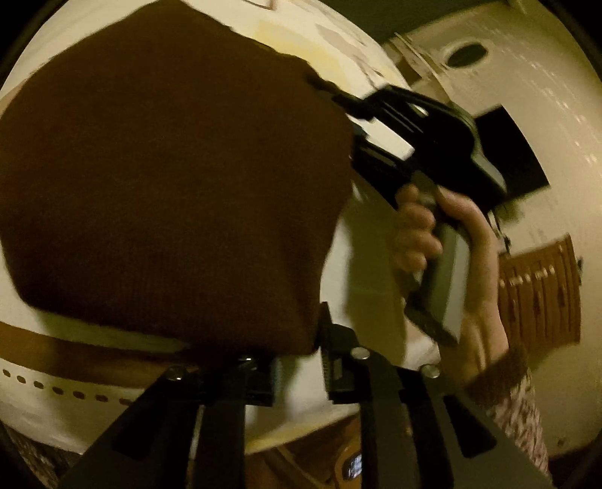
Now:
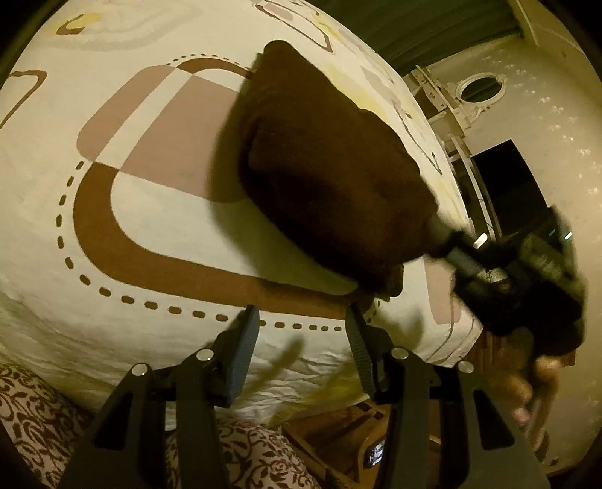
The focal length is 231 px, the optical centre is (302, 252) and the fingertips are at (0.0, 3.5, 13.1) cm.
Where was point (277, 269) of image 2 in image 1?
[68, 328]
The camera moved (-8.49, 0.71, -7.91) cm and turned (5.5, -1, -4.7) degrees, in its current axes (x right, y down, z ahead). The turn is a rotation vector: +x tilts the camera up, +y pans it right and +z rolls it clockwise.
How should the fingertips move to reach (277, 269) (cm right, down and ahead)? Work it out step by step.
Same point in image 1: (68, 328)
Lens distortion: too large to triangulate
Estimated depth ≈ 13.8 cm
Right of the camera = (x - centre x) * depth / focal length = (277 - 302) * 13.8 / 231 = -1.5 cm
Down from the camera = (y - centre y) * depth / focal length = (269 - 252) * 13.8 / 231 = 1.0 cm
Offset = (right, down, depth) - fingertips = (-1.5, 1.0, 13.8) - (0.0, 3.5, 13.1) = (-1.5, -2.5, 0.7) cm
Would closing now pinch that exact spot? no
